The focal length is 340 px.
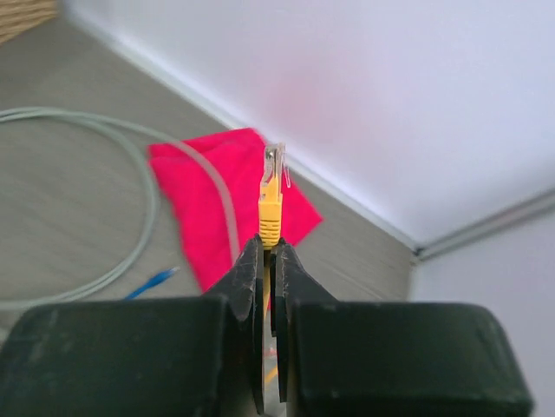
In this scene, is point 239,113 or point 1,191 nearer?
point 1,191

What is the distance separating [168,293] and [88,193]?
6.77 inches

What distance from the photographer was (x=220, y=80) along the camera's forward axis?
59.2cm

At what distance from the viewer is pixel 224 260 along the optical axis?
18.98 inches

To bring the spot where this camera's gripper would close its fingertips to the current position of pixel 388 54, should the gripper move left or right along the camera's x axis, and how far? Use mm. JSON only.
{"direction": "right", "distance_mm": 155}

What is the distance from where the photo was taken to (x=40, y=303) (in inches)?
14.76

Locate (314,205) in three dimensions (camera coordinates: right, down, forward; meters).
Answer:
(0.067, -0.005, 0.641)

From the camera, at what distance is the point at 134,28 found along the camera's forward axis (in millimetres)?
568

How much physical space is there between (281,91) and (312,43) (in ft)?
0.331

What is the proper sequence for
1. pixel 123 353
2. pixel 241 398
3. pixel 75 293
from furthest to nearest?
1. pixel 75 293
2. pixel 241 398
3. pixel 123 353

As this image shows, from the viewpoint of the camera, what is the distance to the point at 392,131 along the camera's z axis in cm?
55.9

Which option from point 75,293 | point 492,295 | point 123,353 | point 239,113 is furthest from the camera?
point 239,113

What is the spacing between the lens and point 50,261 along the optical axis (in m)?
0.399

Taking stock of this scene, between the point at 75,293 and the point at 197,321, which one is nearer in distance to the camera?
the point at 197,321

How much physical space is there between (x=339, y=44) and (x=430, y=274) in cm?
48.0

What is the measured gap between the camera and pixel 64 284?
15.59 inches

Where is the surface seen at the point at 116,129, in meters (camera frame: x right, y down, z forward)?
(-0.247, -0.119, 0.513)

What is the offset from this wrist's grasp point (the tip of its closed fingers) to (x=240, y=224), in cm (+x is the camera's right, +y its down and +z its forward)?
(-5.5, 0.7, 36.3)

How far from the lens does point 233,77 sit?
581 mm

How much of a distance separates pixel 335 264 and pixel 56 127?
0.481m

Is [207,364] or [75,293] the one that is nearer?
[207,364]

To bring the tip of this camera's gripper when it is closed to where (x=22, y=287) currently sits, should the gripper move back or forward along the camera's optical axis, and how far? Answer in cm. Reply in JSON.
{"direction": "forward", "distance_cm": 22.6}

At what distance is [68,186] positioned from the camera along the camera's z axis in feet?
1.461

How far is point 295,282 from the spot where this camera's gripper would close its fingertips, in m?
0.056

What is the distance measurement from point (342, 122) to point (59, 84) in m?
0.445

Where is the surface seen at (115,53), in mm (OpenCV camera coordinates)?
(-280, -265, 578)

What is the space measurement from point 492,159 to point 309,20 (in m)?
0.356
